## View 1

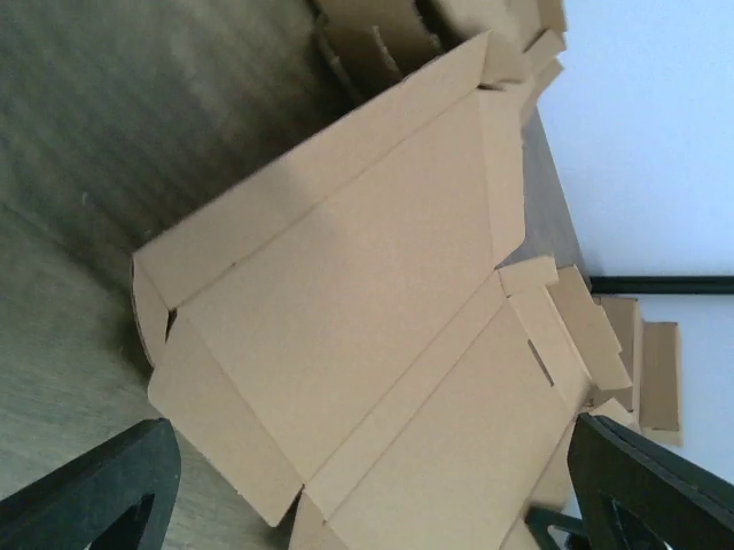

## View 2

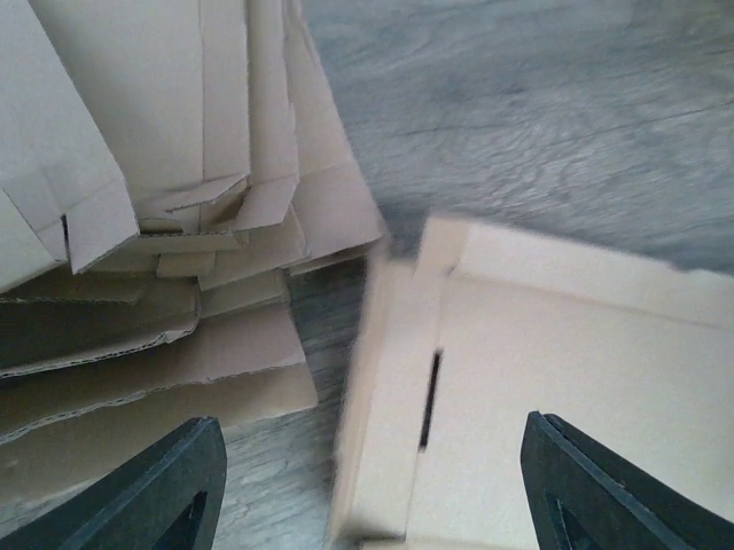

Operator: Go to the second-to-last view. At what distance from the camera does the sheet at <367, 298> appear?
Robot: 23.2 cm
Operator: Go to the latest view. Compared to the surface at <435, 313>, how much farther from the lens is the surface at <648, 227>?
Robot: 3.9 cm
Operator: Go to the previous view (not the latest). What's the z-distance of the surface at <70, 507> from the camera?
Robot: 6.3 cm
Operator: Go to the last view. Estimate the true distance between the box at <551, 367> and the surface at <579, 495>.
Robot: 19.2 cm
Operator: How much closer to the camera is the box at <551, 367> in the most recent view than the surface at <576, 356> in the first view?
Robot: 14.7 cm
